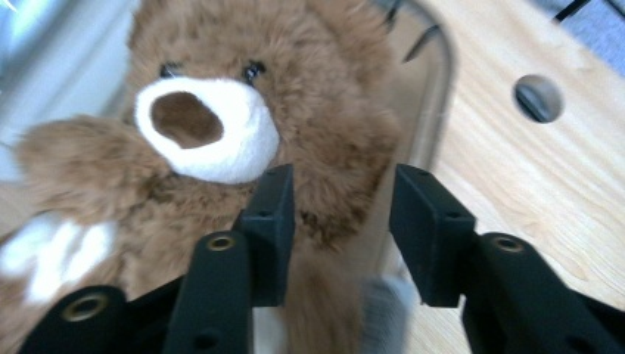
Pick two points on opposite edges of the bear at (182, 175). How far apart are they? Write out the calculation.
True span ≈ 14.8 cm
Endpoints: (24, 175), (381, 177)
Apparent span = √((381 - 24)² + (177 - 175)²) = 357 px
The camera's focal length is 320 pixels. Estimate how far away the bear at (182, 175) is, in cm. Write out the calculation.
Depth = focal length × true span / apparent span = 320 × 14.8 / 357 = 13.3 cm
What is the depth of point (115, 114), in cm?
25.1
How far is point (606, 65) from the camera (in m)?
0.317
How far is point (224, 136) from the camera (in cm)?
12.5
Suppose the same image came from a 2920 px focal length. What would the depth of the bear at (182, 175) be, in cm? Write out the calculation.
Depth = focal length × true span / apparent span = 2920 × 14.8 / 357 = 121.1 cm
